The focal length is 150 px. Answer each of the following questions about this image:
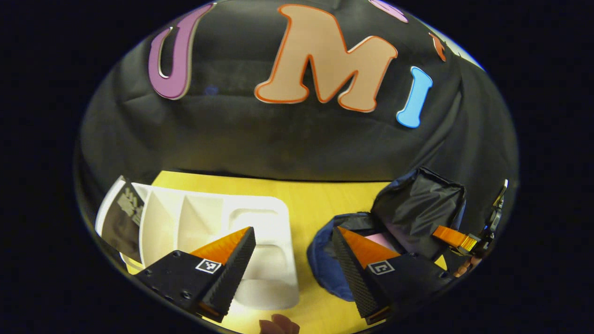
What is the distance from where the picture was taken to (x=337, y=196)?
0.550m

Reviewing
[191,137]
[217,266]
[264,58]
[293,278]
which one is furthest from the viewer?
[191,137]

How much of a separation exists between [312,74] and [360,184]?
0.555 m

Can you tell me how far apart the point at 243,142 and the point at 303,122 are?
16.8 cm

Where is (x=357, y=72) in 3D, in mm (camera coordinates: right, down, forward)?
(151, -266, 282)

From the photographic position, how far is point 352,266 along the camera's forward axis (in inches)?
2.98

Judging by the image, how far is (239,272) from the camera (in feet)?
0.266

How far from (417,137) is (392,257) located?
663mm

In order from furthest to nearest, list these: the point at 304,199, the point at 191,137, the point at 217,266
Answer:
the point at 304,199 > the point at 191,137 > the point at 217,266

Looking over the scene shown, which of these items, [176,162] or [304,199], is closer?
[176,162]

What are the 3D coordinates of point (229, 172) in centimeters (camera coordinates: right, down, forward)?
(-21.4, 1.8, 44.1)

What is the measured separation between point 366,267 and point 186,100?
0.430 metres

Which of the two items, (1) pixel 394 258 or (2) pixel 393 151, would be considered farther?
(2) pixel 393 151

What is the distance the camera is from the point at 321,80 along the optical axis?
0.950 ft

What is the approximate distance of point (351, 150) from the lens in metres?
0.480

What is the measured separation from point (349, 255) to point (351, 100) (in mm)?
387

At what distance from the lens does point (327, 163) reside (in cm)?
50.0

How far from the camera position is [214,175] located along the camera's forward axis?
18.33 inches

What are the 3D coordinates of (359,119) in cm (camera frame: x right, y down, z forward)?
(18.3, -15.9, 39.3)

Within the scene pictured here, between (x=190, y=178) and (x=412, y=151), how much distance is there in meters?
0.922

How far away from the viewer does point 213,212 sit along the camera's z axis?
0.255 meters

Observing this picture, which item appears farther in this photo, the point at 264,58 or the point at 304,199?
the point at 304,199

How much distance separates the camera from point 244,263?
0.096 m
